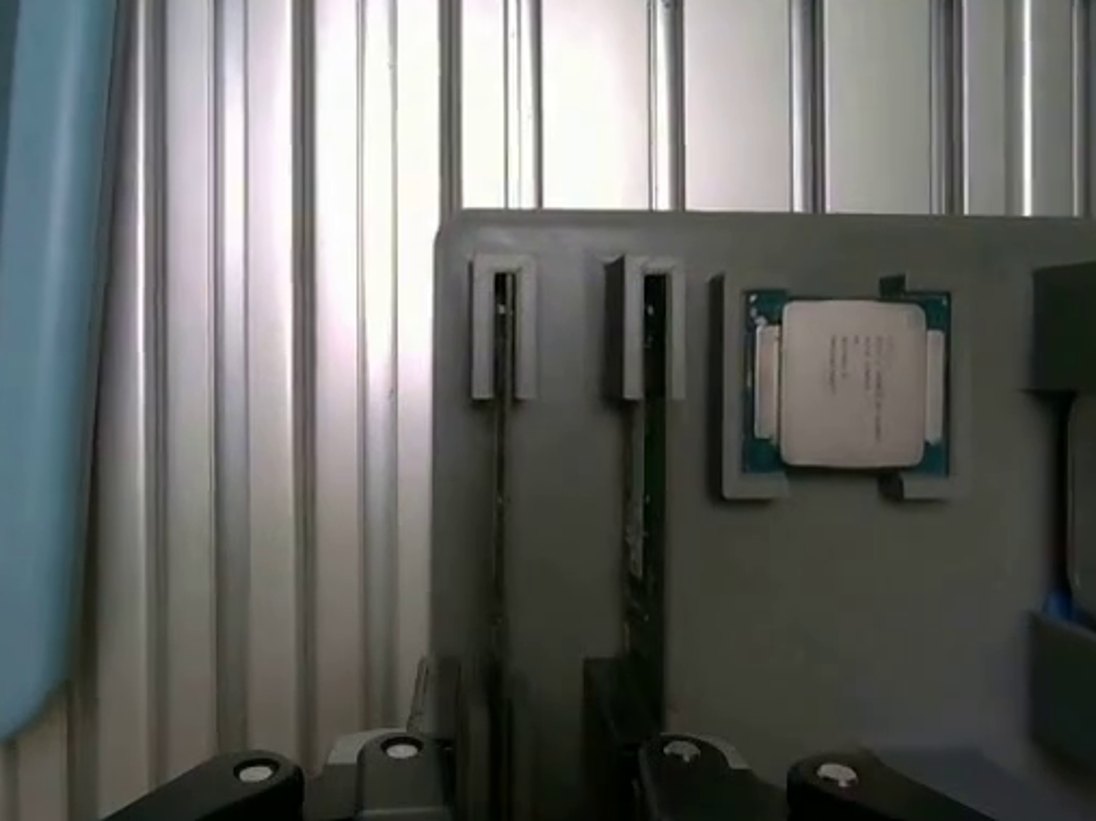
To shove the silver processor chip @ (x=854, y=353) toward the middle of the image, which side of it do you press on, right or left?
right
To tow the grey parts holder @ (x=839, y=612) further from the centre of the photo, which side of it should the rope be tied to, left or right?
right
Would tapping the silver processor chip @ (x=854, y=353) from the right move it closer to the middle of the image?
yes
